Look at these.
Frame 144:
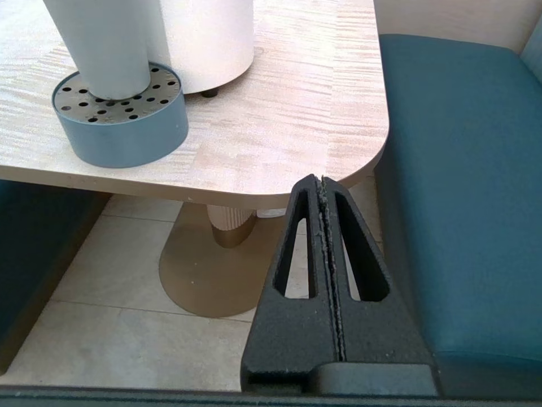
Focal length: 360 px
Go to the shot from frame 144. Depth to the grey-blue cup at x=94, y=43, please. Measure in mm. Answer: 343
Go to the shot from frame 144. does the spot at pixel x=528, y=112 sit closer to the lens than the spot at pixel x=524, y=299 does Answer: no
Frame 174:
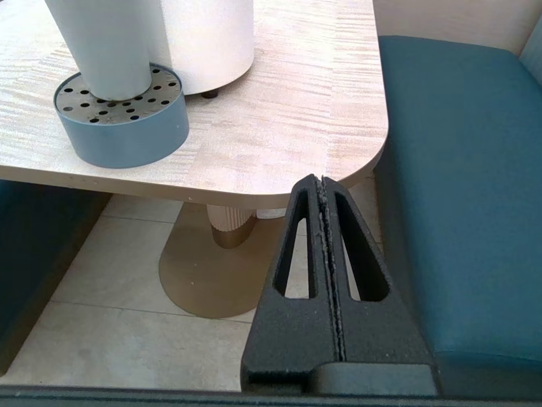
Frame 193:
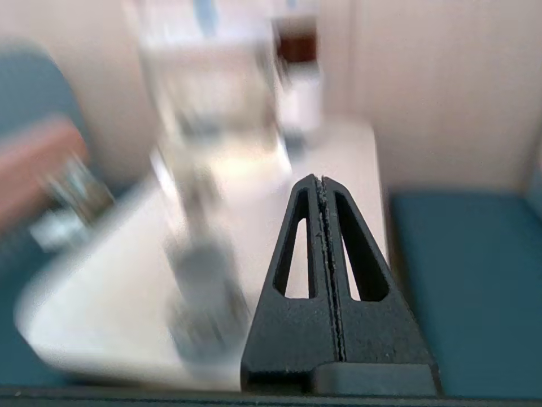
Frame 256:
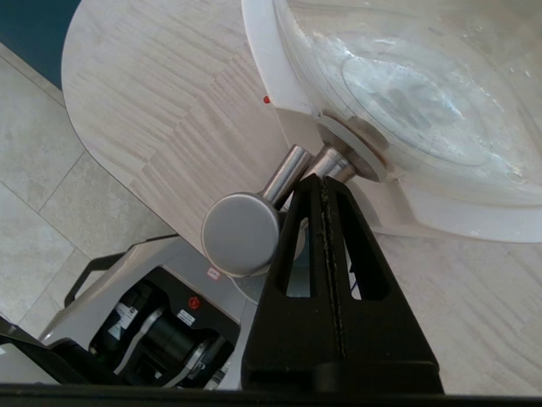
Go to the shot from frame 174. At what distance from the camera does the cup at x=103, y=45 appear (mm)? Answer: 347
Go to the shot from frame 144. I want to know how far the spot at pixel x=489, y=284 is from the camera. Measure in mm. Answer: 612
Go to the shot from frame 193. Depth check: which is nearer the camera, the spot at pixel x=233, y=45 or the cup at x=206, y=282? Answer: cup at x=206, y=282
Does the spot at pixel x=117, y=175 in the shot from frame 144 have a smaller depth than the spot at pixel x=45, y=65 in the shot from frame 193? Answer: yes
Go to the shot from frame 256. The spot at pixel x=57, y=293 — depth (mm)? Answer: 1350
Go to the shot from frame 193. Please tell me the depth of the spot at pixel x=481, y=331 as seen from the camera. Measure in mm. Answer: 878
